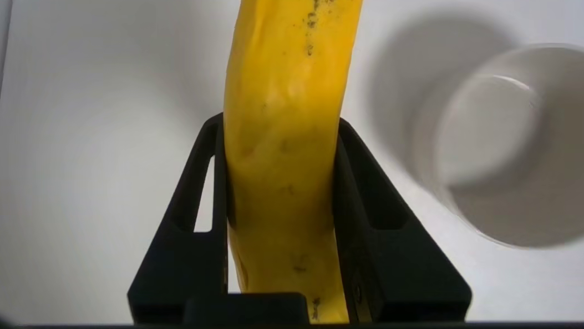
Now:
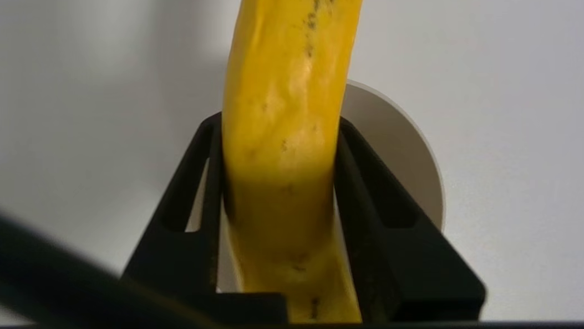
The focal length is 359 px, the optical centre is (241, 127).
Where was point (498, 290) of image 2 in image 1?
out of view
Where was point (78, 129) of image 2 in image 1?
hidden
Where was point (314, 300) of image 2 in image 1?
moved
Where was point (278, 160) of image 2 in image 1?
moved
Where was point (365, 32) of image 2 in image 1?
[581, 18]
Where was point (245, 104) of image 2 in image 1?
moved
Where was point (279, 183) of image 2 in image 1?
moved
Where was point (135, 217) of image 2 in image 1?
hidden
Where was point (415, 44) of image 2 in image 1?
out of view
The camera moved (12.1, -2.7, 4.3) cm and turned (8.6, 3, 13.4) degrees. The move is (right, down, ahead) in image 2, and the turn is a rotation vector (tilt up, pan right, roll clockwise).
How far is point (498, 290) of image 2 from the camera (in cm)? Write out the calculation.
Match in image 1: out of view, so can't triangulate
Depth ≈ 21.2 cm
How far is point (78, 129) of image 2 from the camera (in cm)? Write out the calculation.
Match in image 1: hidden, so can't triangulate
Depth ≈ 21.8 cm
